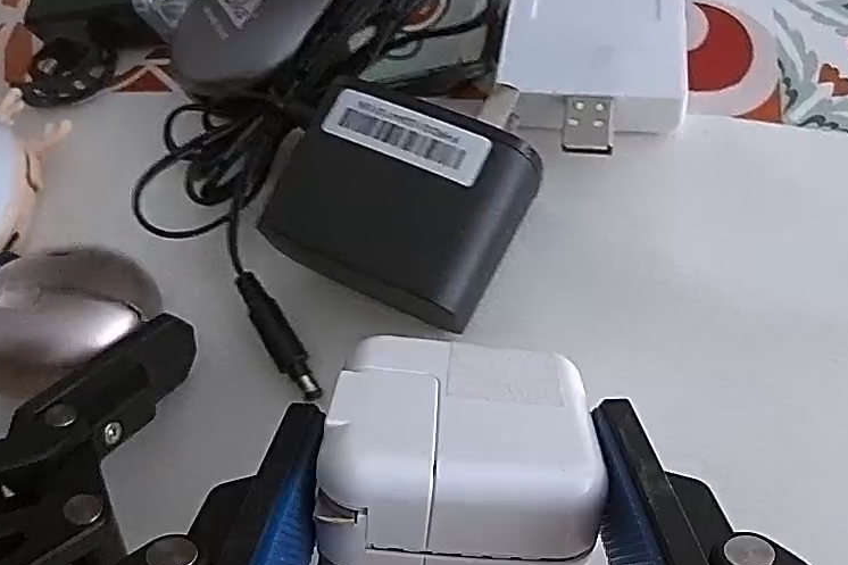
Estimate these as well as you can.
### Reading the photo left to right like a line of English text, do you come to the white square power adapter seen at column 595, row 32 after or before the photo's centre?
a) after
b) before
a

### Split the photo with one vertical cut so the white square power adapter seen at column 595, row 32 and the black adapter seen at column 405, row 201 land in different parts: is the black adapter seen at column 405, row 201 in the right or left part?
a) right
b) left
b

